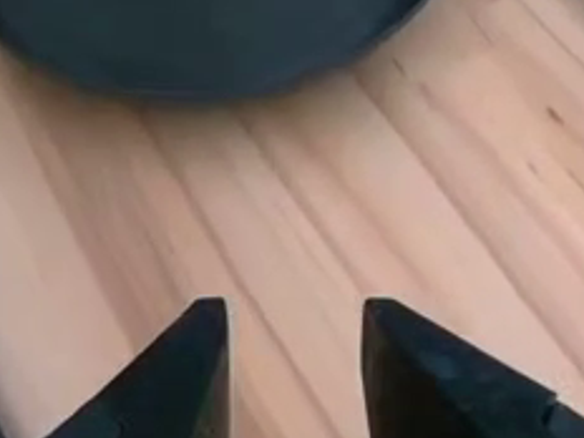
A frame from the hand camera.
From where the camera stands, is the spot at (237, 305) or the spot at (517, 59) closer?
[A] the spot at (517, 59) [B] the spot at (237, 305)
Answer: B
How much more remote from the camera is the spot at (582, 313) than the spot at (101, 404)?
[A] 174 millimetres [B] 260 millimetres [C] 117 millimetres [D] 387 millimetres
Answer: B
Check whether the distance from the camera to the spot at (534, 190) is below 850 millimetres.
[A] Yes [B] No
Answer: A
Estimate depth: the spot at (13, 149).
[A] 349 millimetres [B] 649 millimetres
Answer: A
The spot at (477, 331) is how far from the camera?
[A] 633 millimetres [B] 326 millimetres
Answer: B
